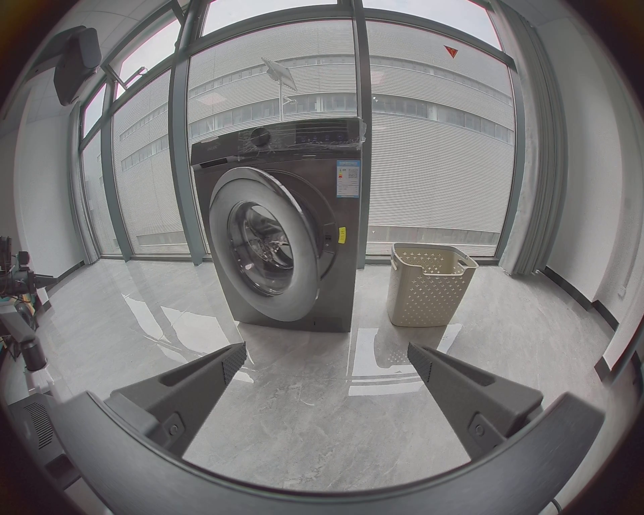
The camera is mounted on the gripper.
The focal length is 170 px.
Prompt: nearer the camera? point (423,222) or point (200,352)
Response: point (200,352)

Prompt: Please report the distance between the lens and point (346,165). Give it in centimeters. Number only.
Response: 46.2

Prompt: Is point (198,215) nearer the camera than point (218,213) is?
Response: no

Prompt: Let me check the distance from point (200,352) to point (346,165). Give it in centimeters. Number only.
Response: 95.4

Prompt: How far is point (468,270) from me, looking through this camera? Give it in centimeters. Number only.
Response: 59.8

